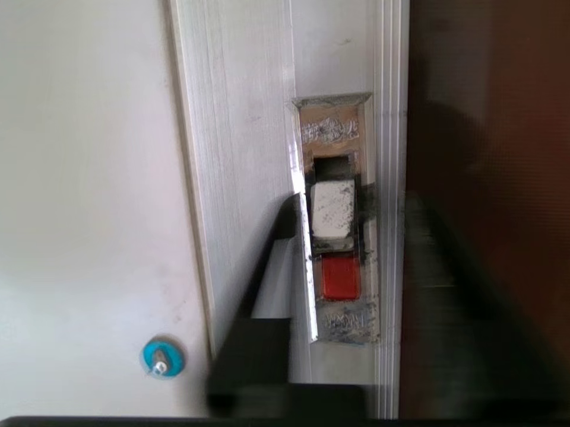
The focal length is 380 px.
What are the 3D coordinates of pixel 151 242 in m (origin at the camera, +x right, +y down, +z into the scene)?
(-0.140, 0.030, 0.419)

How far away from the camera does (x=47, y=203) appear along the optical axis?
1.438 feet

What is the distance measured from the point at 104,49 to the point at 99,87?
0.035m

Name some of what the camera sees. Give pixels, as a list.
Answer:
- latch (339,254)

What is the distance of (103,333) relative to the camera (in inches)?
18.65

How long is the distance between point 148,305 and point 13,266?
17.2 centimetres

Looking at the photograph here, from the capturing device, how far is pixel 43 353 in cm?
50.7

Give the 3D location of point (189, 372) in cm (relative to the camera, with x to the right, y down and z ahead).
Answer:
(-11.1, 18.5, 45.8)

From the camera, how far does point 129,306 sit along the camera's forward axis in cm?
45.2

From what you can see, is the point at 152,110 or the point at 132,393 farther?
the point at 132,393

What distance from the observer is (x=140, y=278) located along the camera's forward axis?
437 mm

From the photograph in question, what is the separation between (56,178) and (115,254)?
98 millimetres

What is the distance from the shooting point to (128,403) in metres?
0.498

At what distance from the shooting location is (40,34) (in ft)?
1.243

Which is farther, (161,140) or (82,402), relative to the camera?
(82,402)

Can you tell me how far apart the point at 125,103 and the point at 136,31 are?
0.066 m

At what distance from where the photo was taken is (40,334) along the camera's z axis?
0.499m

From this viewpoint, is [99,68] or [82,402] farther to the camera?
[82,402]
